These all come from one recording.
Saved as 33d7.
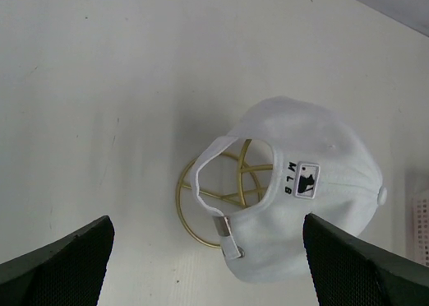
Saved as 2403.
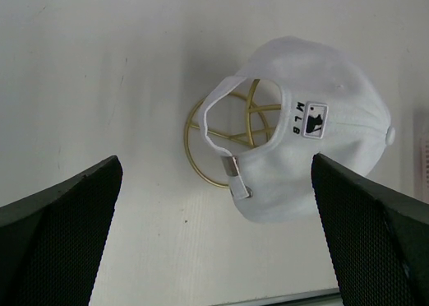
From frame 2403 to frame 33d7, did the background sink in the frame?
yes
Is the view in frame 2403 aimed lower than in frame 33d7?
yes
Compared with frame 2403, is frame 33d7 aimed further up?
yes
